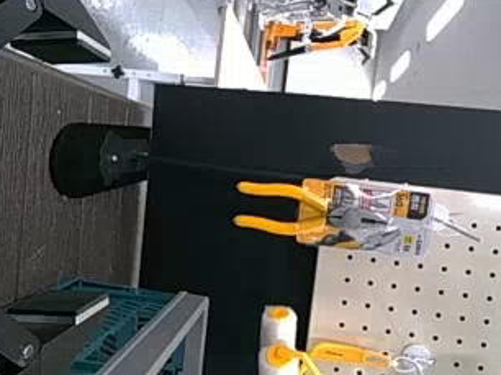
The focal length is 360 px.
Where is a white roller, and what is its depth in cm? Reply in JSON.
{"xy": [279, 318], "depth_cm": 41.9}
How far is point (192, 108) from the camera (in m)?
0.531
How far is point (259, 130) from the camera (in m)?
0.516
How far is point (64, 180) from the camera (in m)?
0.388
